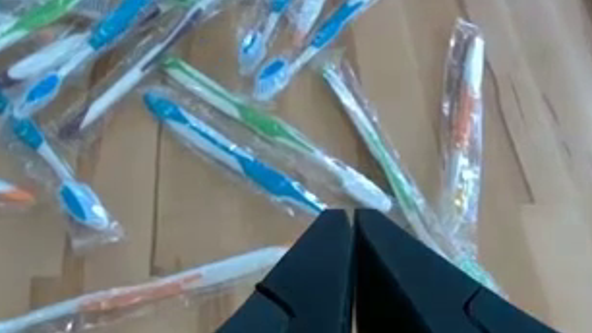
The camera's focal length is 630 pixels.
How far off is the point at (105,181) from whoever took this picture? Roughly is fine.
approximately 14 inches
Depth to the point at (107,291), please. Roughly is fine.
approximately 12 inches
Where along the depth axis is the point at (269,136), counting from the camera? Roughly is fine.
approximately 15 inches
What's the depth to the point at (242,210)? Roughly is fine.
approximately 14 inches
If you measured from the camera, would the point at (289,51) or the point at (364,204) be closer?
the point at (364,204)
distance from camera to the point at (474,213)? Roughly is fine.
approximately 15 inches
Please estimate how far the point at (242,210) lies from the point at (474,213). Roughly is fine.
approximately 5 inches
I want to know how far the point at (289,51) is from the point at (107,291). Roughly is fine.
approximately 8 inches
